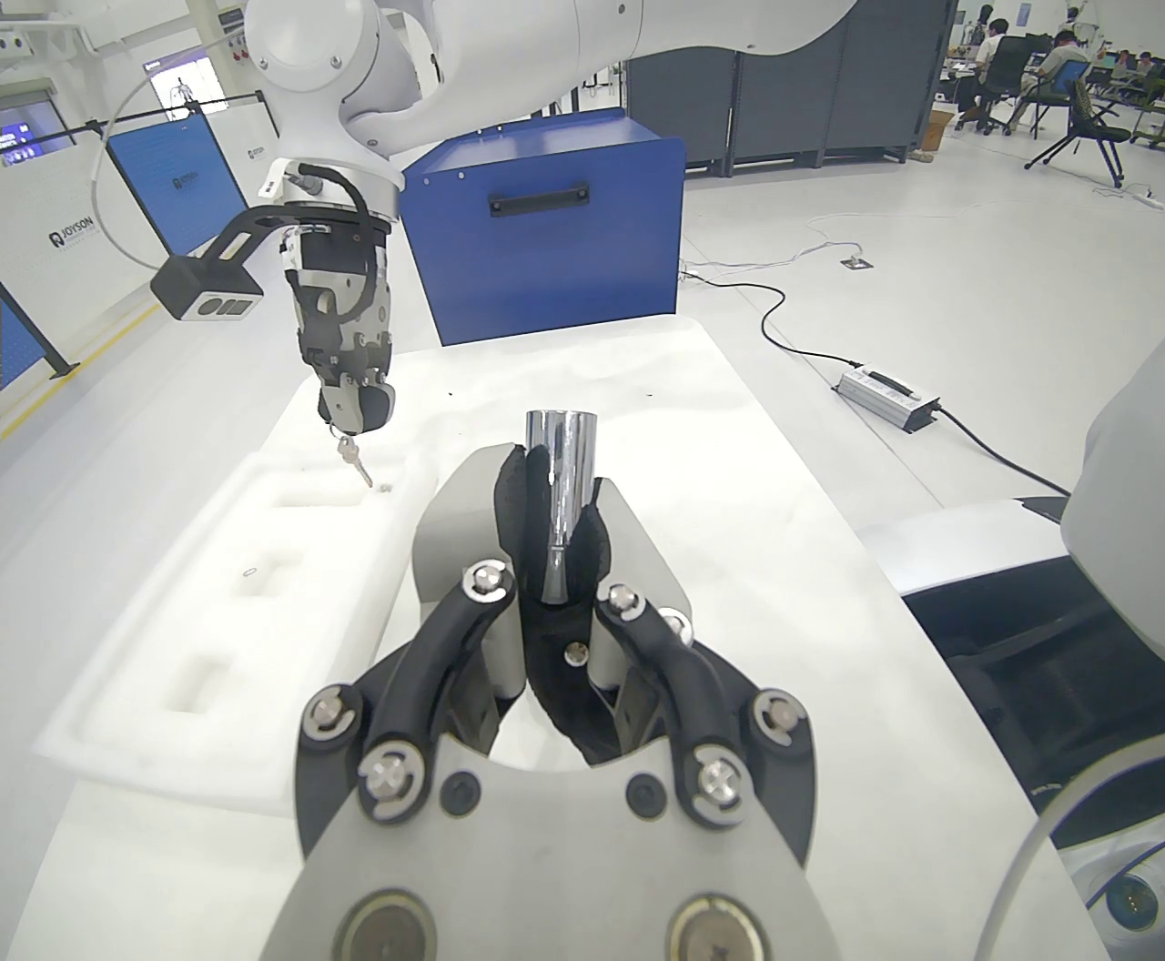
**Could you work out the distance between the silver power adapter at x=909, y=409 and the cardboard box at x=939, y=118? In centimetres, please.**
498.8 cm

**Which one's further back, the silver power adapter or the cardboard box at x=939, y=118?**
the cardboard box

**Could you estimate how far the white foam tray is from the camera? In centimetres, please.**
33.3 cm

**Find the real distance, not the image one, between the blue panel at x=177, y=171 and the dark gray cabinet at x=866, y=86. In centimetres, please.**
579.1 cm

